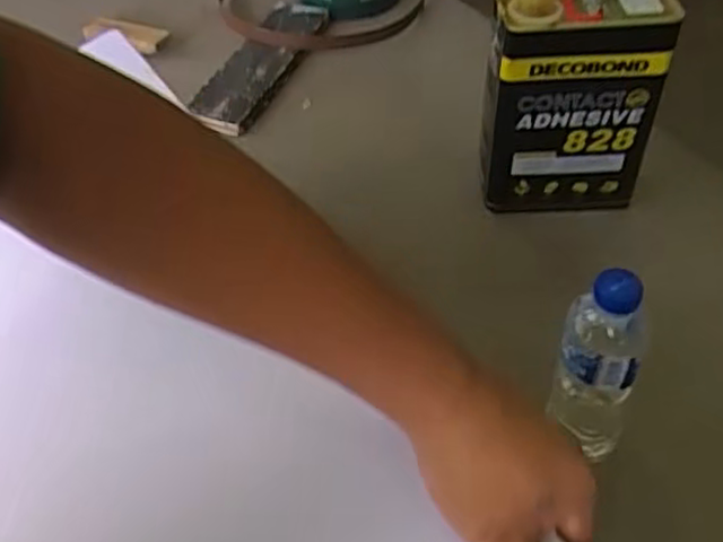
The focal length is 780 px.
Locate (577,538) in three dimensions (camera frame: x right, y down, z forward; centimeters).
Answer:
(10.0, 12.2, 38.8)

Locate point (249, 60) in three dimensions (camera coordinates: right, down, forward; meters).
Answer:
(-0.160, -0.300, 1.077)

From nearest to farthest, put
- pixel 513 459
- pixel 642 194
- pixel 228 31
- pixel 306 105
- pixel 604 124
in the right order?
1. pixel 513 459
2. pixel 604 124
3. pixel 642 194
4. pixel 306 105
5. pixel 228 31

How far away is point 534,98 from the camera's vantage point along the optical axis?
0.762 meters

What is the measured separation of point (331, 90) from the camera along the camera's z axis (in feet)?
3.315

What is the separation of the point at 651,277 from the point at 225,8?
2.378ft

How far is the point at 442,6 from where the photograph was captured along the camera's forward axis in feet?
3.896

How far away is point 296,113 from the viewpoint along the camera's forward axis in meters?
1.033

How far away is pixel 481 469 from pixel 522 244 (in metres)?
0.548

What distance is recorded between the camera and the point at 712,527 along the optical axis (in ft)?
2.375

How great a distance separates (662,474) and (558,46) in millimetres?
401

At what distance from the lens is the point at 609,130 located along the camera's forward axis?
79.8 cm

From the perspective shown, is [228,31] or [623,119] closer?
[623,119]

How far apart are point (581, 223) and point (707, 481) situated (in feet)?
0.939

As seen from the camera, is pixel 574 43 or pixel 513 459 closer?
pixel 513 459

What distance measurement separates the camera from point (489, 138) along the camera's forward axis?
2.699ft

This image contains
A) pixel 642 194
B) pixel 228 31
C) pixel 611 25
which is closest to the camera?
pixel 611 25

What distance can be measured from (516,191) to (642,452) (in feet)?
0.926

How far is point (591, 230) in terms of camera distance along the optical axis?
88.0 centimetres

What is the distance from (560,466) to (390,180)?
0.611 meters

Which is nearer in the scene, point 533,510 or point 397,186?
point 533,510

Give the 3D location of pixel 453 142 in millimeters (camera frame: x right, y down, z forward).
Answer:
(102, -144, 865)

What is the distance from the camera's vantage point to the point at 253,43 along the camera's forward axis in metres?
1.110
